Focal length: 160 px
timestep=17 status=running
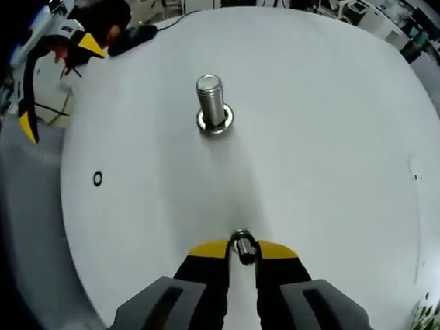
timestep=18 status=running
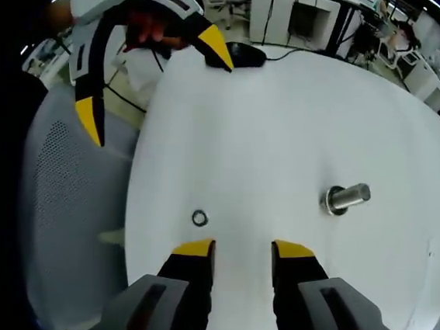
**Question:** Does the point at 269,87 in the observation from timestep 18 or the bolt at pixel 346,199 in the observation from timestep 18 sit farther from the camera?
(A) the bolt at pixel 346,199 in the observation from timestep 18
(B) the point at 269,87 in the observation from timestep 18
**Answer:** B

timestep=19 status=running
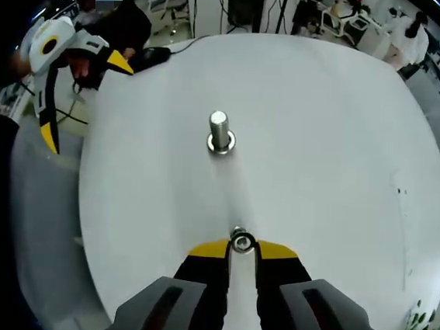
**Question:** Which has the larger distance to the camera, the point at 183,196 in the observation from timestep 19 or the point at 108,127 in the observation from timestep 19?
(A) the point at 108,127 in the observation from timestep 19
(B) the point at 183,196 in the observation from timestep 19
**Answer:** A

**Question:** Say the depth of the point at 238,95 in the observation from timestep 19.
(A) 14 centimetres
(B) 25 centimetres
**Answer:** B

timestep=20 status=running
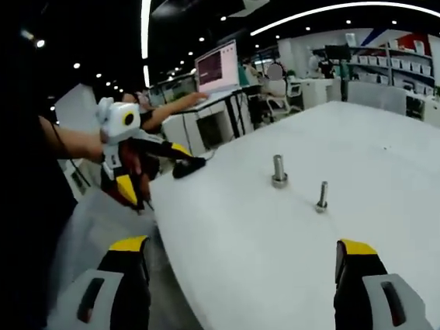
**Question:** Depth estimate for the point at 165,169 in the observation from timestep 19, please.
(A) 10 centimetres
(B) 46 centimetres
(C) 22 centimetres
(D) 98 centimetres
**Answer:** C

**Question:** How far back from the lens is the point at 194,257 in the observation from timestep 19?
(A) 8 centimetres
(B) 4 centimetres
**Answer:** A

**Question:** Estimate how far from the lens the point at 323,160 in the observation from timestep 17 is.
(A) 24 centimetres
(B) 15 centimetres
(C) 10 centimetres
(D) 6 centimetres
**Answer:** B

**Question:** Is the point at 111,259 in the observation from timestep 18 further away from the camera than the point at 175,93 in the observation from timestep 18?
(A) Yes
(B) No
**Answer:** B

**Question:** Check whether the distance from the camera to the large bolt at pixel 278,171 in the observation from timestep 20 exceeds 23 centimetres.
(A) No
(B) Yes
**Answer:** B

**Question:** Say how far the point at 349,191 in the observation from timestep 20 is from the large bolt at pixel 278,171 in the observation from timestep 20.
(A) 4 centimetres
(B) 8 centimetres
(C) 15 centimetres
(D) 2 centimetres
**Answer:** C

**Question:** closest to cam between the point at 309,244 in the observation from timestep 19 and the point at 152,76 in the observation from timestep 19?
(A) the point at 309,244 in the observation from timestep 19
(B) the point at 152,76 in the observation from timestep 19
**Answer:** A

